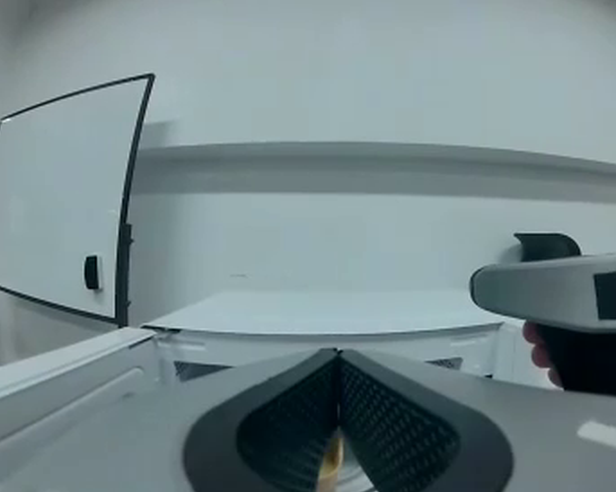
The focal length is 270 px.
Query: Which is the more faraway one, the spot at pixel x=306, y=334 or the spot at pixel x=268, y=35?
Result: The more distant is the spot at pixel x=268, y=35.
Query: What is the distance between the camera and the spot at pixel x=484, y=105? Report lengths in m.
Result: 0.874 m, roughly.
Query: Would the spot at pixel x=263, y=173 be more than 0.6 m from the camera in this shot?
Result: yes
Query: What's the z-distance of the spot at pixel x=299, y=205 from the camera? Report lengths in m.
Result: Somewhere near 1.078 m.
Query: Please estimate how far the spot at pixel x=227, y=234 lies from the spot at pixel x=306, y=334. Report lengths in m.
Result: It's about 0.941 m.
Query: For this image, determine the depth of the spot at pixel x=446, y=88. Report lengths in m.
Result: Roughly 0.897 m.
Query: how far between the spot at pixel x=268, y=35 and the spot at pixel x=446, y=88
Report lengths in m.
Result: Just about 0.819 m.
